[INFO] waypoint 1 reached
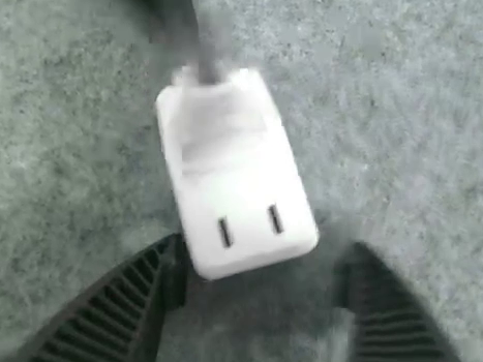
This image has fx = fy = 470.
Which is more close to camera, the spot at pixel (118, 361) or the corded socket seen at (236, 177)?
The spot at pixel (118, 361).
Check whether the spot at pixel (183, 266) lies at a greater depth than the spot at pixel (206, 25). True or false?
False.
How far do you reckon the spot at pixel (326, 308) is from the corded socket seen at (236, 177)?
Approximately 4.6 centimeters.
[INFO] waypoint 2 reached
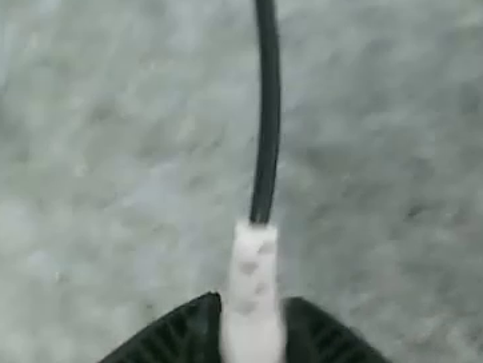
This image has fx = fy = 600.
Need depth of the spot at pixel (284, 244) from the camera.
Approximately 15.8 centimeters.
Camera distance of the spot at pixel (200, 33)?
Approximately 15.2 centimeters.
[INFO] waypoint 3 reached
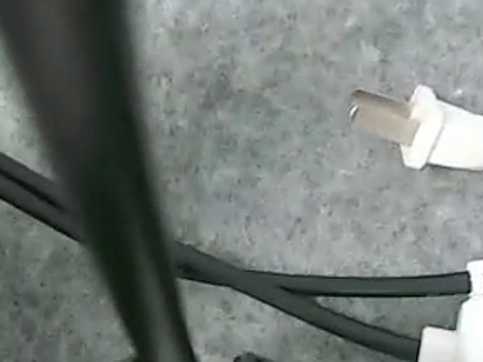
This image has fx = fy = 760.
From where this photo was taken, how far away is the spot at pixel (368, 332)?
Approximately 17.7 centimeters.
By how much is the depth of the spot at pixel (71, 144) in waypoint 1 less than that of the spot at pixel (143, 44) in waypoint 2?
2.5 centimeters.
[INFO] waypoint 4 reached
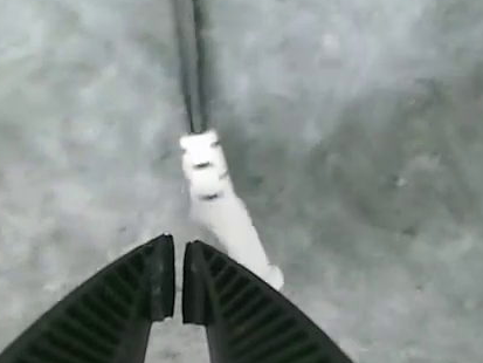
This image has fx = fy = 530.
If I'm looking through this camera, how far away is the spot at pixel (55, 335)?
Approximately 9.2 centimeters.
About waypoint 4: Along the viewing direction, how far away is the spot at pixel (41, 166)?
Approximately 12.6 centimeters.
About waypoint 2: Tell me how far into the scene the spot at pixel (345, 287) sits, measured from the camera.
Approximately 16.0 centimeters.
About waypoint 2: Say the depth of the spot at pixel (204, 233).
Approximately 15.8 centimeters.
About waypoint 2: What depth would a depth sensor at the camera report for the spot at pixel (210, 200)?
Approximately 15.7 centimeters.
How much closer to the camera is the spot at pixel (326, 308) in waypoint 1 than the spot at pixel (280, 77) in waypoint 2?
2.4 centimeters.
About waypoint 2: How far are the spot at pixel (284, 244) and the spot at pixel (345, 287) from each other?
Approximately 2.0 centimeters.
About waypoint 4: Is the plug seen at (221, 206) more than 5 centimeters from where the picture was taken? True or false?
True.
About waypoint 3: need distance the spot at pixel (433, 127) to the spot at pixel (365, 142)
Approximately 2.1 centimeters.
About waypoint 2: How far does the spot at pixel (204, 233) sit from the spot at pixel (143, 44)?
Approximately 5.0 centimeters.
